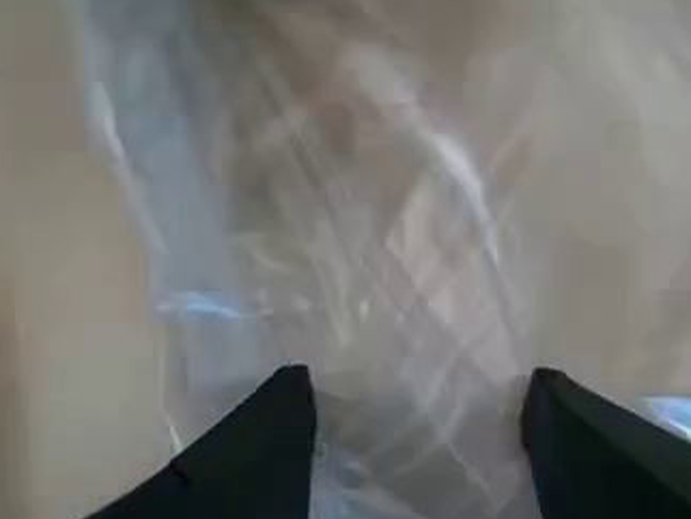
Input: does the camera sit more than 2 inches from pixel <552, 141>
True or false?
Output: True.
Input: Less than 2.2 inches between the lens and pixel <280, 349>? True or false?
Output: False.
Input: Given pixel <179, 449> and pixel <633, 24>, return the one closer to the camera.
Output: pixel <179, 449>
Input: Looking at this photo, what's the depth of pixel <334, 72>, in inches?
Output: 4.7
